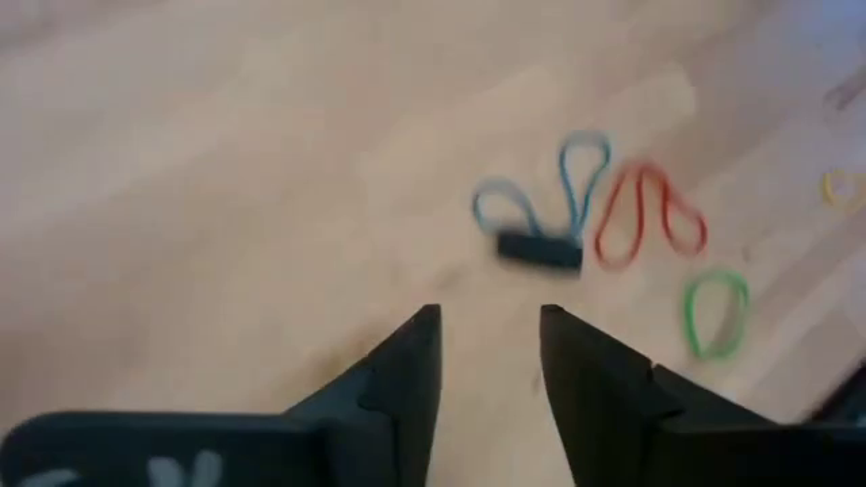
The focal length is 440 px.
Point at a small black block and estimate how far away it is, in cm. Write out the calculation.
Pixel: (540, 249)
Edge pixels: (495, 241), (582, 257)
Span in pixels = √((582 - 495)² + (257 - 241)²) = 88 px
Real span ≈ 5.9 cm
Distance = focal length × real span / span in pixels = 440 × 5.9 / 88 = 29.5 cm
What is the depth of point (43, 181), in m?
0.236
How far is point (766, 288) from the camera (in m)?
0.332
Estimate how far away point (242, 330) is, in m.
0.247
